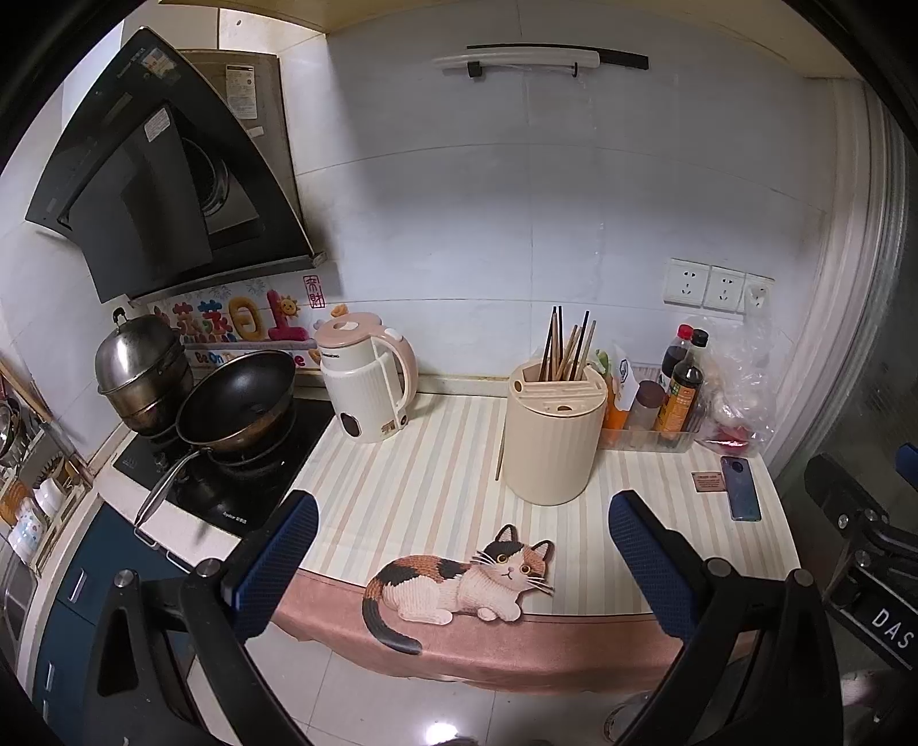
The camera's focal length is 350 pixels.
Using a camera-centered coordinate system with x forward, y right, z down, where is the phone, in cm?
(48.5, 53.0, 20.4)

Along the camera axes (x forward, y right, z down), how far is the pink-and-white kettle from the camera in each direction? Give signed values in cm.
(62.2, -17.0, -0.8)

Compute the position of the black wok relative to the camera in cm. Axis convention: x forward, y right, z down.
(71.1, -53.7, 3.1)

